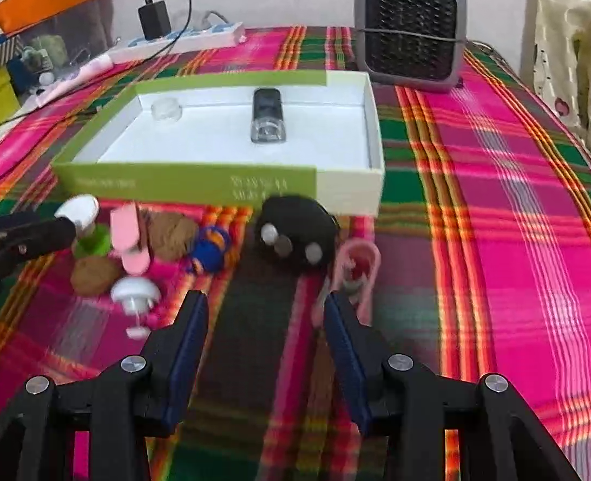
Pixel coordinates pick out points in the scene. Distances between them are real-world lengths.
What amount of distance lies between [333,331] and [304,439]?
0.182ft

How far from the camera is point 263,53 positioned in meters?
0.413

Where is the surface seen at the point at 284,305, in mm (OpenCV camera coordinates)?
(-5, 32, 165)

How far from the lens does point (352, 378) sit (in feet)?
0.272

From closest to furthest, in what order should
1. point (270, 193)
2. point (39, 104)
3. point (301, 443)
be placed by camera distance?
point (301, 443) → point (270, 193) → point (39, 104)

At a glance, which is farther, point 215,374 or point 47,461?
point 215,374

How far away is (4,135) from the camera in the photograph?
339 millimetres

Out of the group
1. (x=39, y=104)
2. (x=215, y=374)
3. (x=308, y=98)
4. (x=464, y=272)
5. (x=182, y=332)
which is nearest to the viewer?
(x=182, y=332)

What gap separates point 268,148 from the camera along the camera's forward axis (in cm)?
25.0

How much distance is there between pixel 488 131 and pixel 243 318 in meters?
0.272

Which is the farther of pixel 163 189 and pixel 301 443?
pixel 163 189

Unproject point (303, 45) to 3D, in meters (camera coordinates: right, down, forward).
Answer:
(0.017, -0.284, 0.431)

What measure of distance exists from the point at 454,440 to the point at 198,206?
0.199 metres

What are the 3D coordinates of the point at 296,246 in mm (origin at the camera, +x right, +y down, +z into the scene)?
(1, 3, 170)

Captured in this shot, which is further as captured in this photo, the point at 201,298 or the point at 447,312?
the point at 447,312

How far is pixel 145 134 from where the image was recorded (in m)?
0.281

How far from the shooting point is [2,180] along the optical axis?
0.260 m

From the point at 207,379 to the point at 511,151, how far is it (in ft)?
0.953

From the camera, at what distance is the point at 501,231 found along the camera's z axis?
0.188 m

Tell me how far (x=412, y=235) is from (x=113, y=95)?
400mm

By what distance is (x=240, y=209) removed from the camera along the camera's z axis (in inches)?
8.23

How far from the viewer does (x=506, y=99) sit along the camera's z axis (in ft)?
1.033

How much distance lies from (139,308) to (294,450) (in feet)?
0.326
